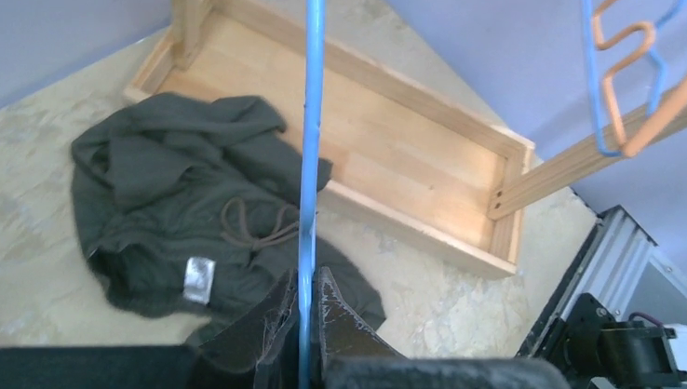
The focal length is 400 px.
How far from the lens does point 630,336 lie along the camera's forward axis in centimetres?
48.9

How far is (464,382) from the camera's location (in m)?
0.03

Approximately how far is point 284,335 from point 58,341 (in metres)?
0.46

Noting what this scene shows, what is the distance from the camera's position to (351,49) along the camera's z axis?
2.033ft

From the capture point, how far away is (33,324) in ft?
1.33

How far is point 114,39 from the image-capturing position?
53.5cm

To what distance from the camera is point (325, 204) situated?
1.814ft

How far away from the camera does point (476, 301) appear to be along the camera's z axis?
0.59 meters

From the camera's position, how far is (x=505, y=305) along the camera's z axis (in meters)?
0.60

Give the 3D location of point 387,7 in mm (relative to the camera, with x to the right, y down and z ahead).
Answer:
(81, -345, 753)

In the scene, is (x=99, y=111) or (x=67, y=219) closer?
(x=67, y=219)

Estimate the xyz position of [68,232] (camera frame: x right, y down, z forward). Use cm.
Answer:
(-31.9, 4.4, 44.8)

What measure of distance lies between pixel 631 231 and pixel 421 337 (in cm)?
47.8

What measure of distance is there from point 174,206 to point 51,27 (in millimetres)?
245

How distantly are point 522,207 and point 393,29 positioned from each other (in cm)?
39.1

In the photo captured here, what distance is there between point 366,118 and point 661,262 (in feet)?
1.97

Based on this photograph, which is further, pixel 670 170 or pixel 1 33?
pixel 670 170

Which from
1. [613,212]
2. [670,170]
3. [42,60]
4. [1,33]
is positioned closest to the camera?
[1,33]

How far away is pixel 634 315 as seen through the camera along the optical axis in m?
0.63

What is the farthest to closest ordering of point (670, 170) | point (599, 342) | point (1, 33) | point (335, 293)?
point (670, 170)
point (599, 342)
point (1, 33)
point (335, 293)

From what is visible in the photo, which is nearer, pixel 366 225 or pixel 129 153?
pixel 129 153

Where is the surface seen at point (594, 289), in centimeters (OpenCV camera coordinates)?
(41.2, 15.8, 66.1)

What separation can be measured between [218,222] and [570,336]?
53.5 cm
